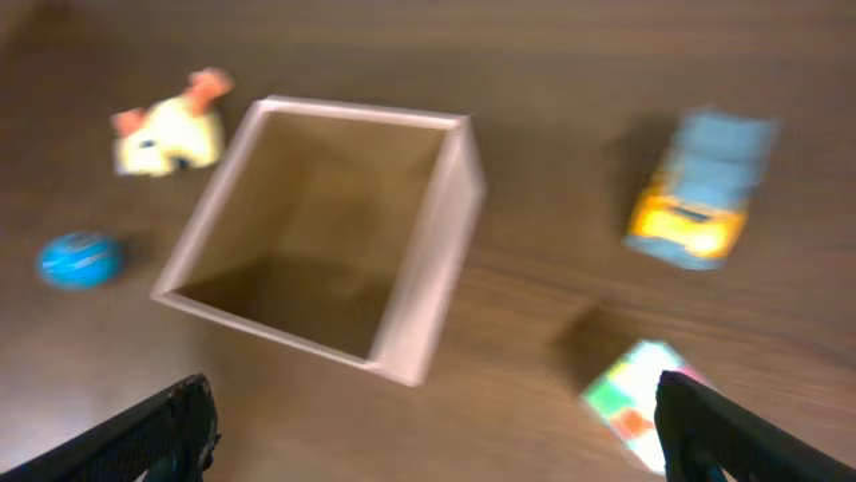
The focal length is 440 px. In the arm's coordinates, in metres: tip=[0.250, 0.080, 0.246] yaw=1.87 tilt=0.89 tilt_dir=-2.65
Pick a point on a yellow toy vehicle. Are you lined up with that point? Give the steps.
Yellow toy vehicle: pixel (688, 221)
Spot straight below the gripper: (501, 431)
Offset right in the picture: about 0.142 m
Offset up in the picture: about 0.134 m
Picture right, in the arm's axes = (cos(yaw), sin(yaw)) = (cos(1.87), sin(1.87)) = (-0.295, 0.956)
Picture up, in the arm's axes = (-sin(yaw), cos(yaw)) = (-0.956, -0.295)
Move = offset right * picture right + offset up * picture up = 0.142 * (-0.295, 0.956) + 0.134 * (-0.956, -0.295) = (-0.170, 0.096) m
New position = tip + move = (0.250, 0.080) + (-0.170, 0.096) = (0.080, 0.176) m
Length of the move = sqrt((-0.170)^2 + 0.096^2) = 0.195 m
Lined up (within 0.02 m)? 0.195 >= 0.02, so no
